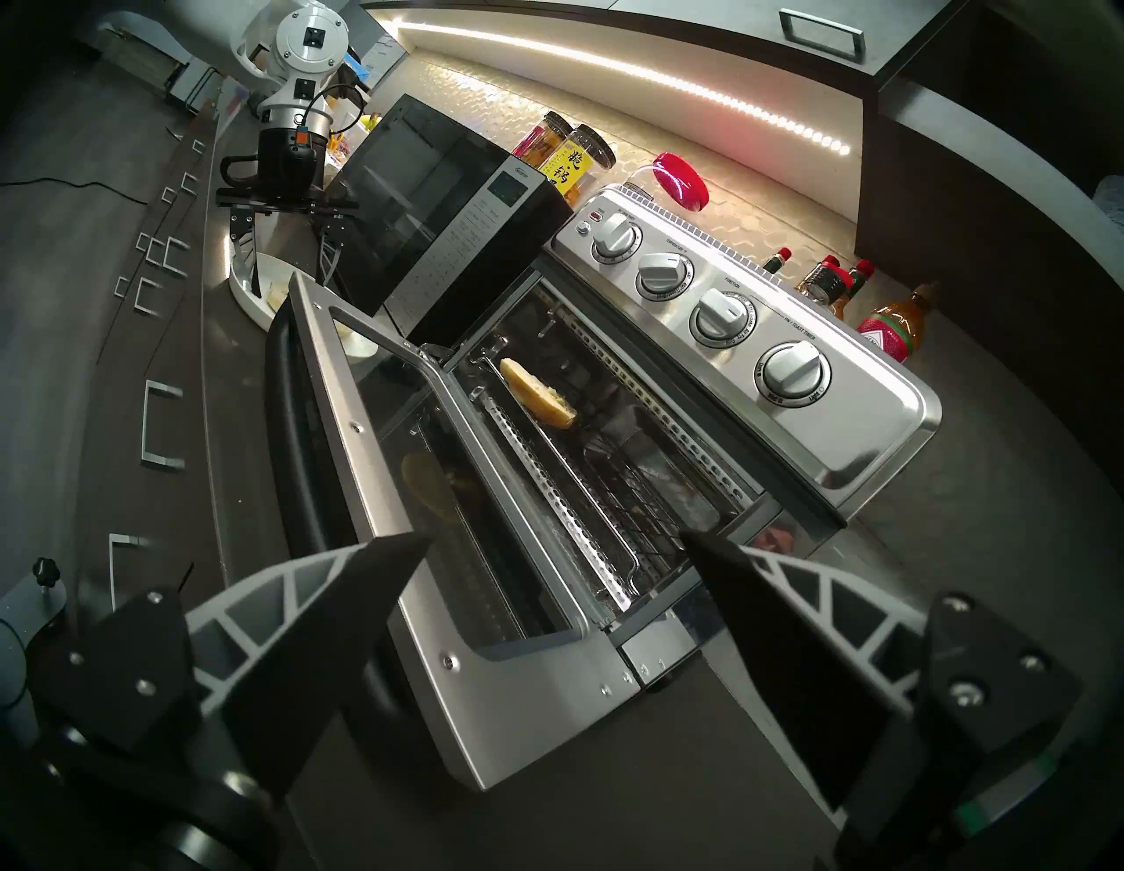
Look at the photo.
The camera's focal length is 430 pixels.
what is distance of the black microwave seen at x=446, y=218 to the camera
0.522 metres
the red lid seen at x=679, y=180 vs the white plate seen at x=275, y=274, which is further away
the red lid
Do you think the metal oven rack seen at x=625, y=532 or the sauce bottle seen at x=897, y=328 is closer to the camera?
the metal oven rack
